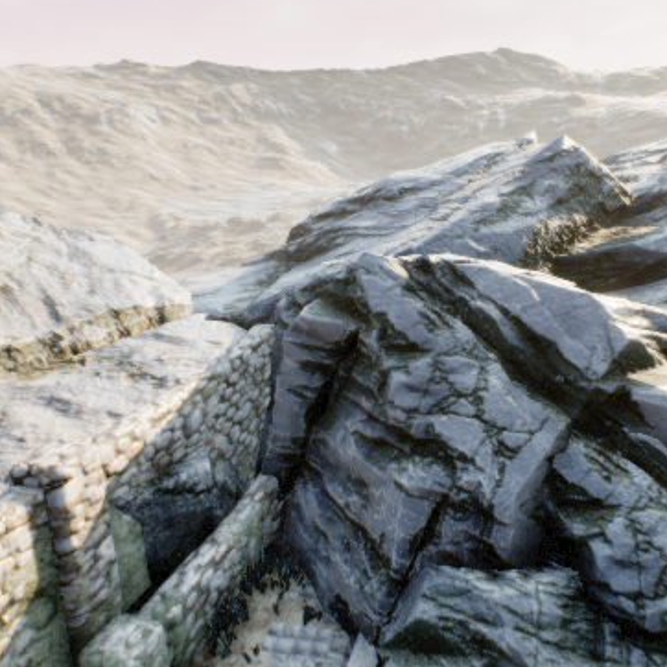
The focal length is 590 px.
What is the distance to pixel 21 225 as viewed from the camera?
59.4ft

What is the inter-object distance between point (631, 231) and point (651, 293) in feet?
7.64

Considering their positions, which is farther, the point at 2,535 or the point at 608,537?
the point at 608,537

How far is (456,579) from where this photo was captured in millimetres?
7640

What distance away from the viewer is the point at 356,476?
942 centimetres

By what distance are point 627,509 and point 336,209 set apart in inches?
575

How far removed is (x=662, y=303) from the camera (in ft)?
41.5

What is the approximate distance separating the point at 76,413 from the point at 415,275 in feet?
19.7

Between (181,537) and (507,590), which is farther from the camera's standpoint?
(181,537)

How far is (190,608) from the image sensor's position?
861 cm

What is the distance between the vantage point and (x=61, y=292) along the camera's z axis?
602 inches

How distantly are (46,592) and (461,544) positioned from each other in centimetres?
481

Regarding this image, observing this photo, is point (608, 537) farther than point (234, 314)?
No

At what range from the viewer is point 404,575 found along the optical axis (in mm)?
8225

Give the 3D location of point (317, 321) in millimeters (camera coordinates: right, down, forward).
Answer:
(-216, -254, 10158)

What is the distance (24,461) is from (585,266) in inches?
469

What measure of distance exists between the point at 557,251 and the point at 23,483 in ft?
38.5

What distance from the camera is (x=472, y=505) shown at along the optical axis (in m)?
7.84

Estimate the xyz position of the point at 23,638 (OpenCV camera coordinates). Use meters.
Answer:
(-3.19, 3.13, 7.19)

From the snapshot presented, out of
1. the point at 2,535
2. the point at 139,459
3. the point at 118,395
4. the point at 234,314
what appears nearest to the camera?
the point at 2,535

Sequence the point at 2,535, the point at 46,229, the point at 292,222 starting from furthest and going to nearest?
1. the point at 292,222
2. the point at 46,229
3. the point at 2,535

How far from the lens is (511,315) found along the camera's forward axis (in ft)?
30.5

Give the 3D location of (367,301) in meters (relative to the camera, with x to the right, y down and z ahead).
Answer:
(0.61, -0.58, 9.86)
